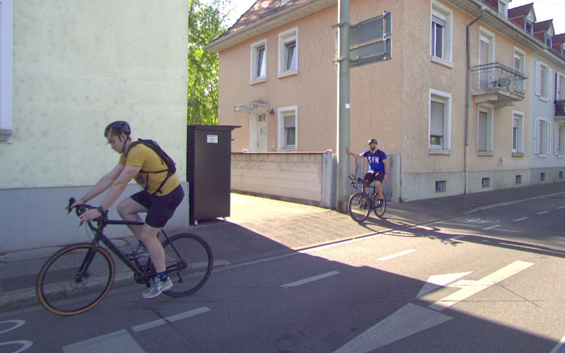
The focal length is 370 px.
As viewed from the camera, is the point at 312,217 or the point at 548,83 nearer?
the point at 312,217

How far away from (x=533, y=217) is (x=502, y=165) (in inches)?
350

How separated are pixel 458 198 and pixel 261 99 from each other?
376 inches

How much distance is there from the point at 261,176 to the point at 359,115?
167 inches

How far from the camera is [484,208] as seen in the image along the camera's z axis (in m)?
11.4

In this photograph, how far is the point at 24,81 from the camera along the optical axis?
5.43 metres

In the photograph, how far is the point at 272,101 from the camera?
56.1 ft

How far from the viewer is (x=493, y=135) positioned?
17.0 m

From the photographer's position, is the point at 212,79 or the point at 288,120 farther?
the point at 212,79

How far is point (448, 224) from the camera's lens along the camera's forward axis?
28.6 ft

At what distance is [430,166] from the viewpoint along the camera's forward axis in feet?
43.6

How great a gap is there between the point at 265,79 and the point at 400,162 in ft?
26.7

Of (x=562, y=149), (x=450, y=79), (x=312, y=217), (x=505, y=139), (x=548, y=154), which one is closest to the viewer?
(x=312, y=217)

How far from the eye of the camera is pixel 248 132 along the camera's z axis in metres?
18.7

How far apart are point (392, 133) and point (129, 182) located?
10331 millimetres

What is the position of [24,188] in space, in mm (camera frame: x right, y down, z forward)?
(-3827, 162, 5481)

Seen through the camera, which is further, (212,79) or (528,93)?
(212,79)

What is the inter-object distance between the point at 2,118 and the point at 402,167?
10573 millimetres

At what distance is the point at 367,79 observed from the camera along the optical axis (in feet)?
42.9

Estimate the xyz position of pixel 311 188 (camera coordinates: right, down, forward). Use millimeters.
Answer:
(814, 331, 10518)

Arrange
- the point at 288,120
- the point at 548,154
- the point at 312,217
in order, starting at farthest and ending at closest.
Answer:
the point at 548,154 > the point at 288,120 > the point at 312,217

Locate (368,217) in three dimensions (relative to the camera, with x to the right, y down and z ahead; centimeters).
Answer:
(206, 94, 898)

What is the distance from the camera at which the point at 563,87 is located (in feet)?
78.7
